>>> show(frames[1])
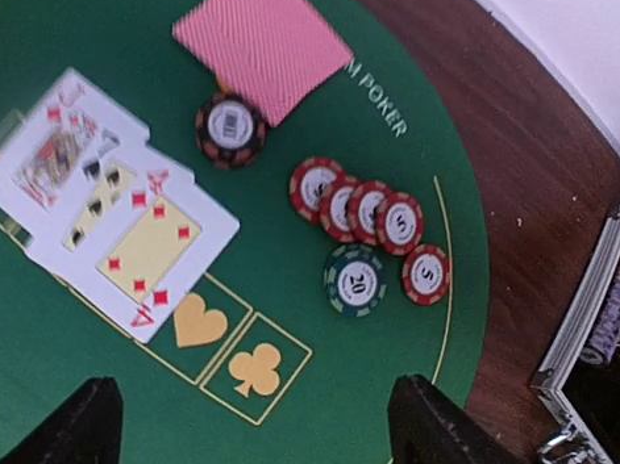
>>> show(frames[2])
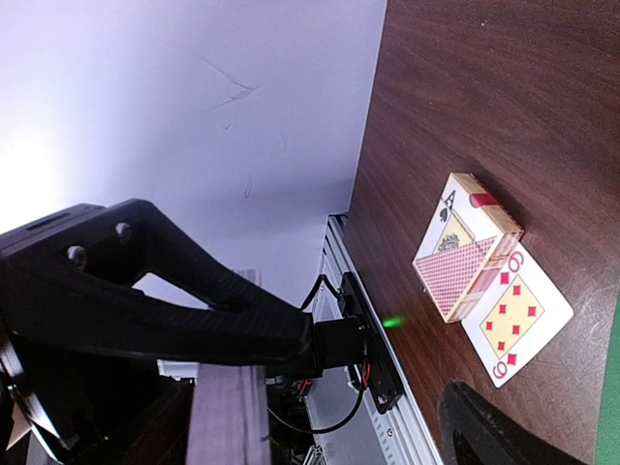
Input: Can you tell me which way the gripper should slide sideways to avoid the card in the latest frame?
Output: left
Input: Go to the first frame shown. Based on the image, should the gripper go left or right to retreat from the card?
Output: right
